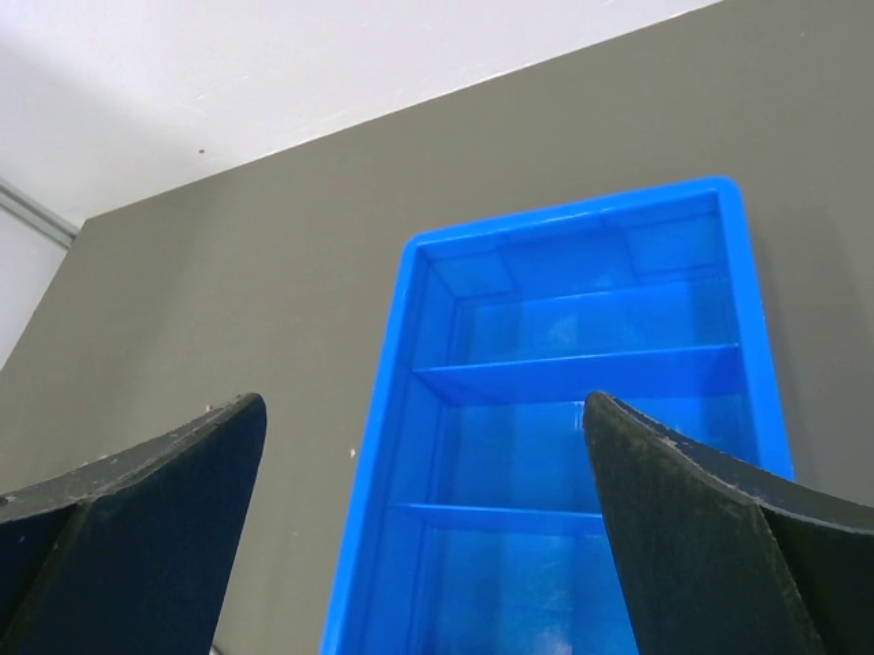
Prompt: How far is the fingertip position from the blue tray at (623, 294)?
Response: about 0.257 metres

